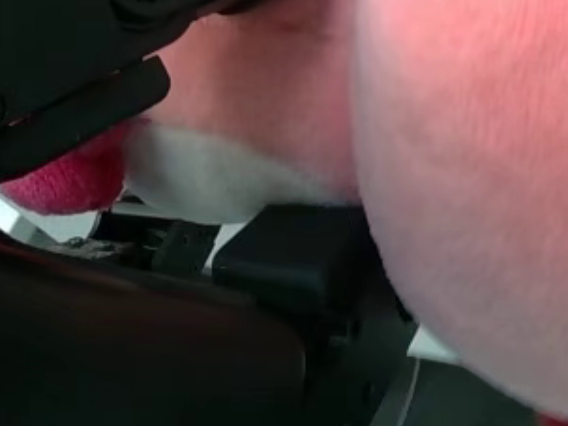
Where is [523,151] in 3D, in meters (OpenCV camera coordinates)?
(0.025, -0.006, 0.075)

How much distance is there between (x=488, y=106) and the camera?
2.99 inches

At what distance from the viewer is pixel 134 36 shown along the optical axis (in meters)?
0.09

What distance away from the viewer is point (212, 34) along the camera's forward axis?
0.356 feet

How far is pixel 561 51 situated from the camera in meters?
0.07

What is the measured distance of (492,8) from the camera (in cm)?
7.7

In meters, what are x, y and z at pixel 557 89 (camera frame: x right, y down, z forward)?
(0.028, -0.013, 0.073)

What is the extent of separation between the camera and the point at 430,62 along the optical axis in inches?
3.15

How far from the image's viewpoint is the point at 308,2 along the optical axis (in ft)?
0.33

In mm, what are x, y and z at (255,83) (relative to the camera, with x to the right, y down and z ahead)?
(-4, -19, 107)

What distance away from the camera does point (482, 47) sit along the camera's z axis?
0.08 meters

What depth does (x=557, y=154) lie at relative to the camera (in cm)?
7.3
